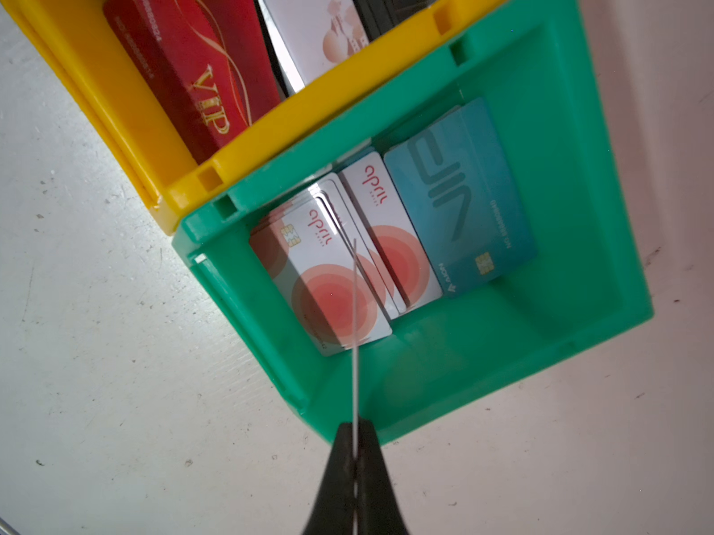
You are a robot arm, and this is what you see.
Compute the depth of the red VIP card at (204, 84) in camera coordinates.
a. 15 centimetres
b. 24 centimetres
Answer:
a. 15 centimetres
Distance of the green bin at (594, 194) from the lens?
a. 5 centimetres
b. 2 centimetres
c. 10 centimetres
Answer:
c. 10 centimetres
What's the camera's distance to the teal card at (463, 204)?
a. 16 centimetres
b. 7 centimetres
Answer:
a. 16 centimetres
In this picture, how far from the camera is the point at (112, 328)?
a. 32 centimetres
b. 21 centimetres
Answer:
b. 21 centimetres
